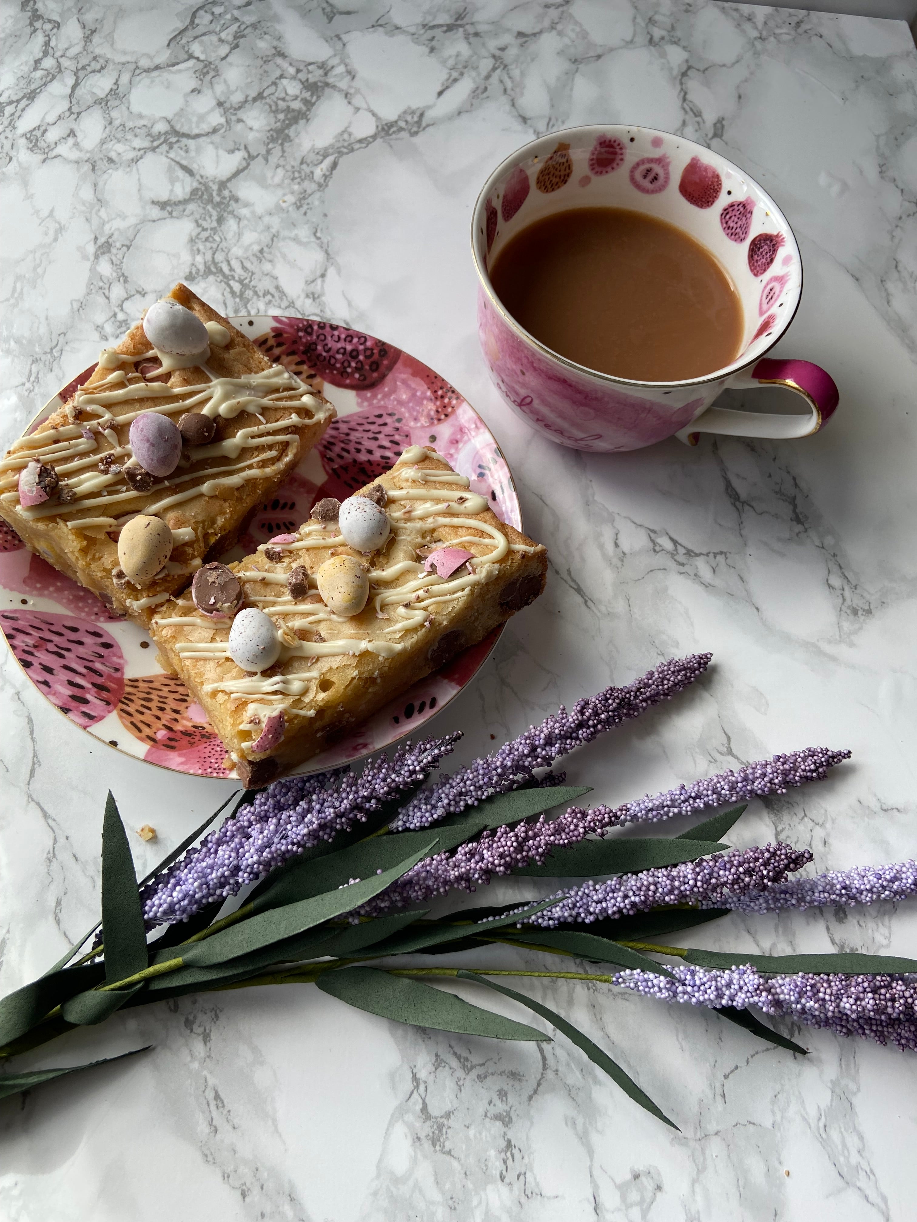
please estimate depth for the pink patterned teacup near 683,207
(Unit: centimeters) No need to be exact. roughly 43 centimeters
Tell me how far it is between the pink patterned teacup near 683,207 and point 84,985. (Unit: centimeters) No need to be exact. roughly 32 centimeters
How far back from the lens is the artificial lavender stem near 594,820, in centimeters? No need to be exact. roughly 37 centimeters
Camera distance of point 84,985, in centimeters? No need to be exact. roughly 37 centimeters
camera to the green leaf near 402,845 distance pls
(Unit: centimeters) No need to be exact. roughly 37 centimeters
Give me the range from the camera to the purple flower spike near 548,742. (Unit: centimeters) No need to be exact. roughly 39 centimeters
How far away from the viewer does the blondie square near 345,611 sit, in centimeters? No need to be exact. roughly 39 centimeters
